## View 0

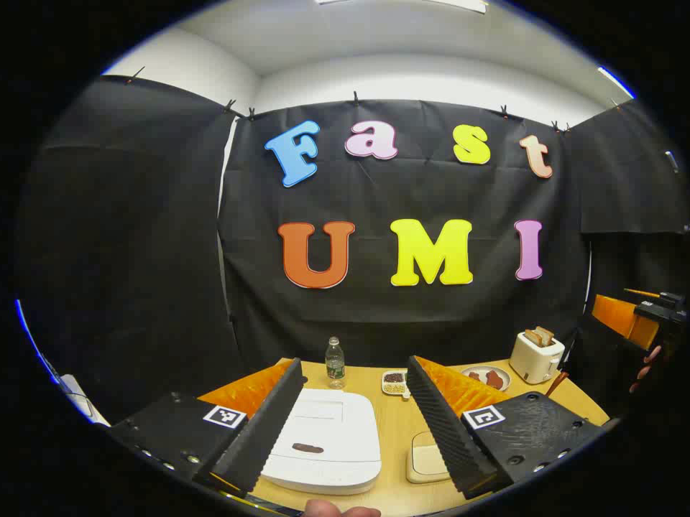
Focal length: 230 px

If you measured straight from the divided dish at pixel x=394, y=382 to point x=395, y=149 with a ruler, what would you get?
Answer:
1016 mm.
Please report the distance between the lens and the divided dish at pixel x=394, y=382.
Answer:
643 mm.
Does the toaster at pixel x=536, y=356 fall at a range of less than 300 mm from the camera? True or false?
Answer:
False.
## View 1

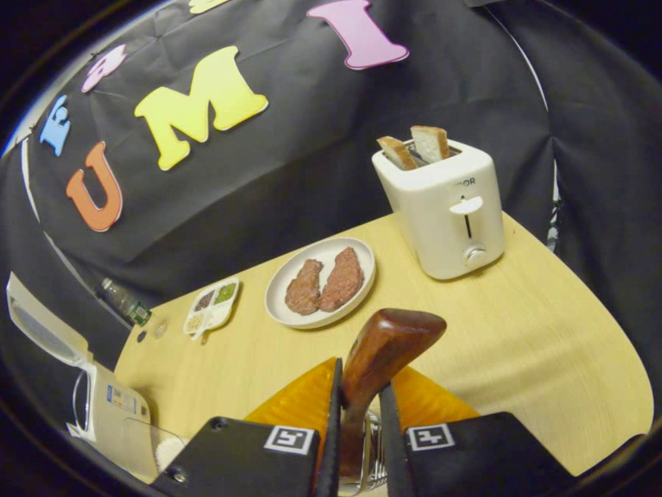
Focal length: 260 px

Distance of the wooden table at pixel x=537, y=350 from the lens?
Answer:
163 mm.
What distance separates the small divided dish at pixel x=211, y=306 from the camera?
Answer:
509 mm.
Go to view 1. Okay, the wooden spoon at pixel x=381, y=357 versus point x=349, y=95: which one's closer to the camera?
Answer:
The wooden spoon at pixel x=381, y=357.
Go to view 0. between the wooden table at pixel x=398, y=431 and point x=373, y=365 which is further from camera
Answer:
Point x=373, y=365.
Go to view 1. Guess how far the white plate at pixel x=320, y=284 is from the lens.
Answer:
419 mm.
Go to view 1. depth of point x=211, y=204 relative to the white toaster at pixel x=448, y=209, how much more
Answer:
388 mm.
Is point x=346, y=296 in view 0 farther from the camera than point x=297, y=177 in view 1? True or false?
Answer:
True.
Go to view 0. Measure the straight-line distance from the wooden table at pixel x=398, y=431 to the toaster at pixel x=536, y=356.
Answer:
480 mm.
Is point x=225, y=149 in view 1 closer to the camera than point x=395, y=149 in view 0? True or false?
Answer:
True.
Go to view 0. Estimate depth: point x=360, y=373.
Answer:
726 mm.
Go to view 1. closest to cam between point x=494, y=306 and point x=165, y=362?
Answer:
Point x=494, y=306.
